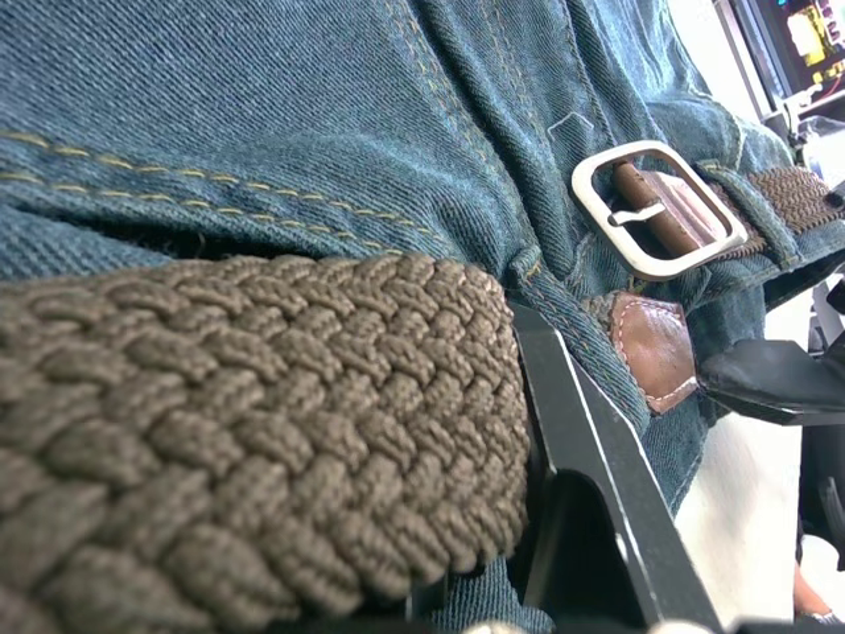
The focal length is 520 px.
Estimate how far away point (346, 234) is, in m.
0.079
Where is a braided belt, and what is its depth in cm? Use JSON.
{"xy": [247, 443], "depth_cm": 4.4}
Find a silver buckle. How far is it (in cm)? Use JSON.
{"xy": [650, 267], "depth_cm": 13.0}
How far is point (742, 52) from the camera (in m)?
0.450
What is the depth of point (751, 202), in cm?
18.1
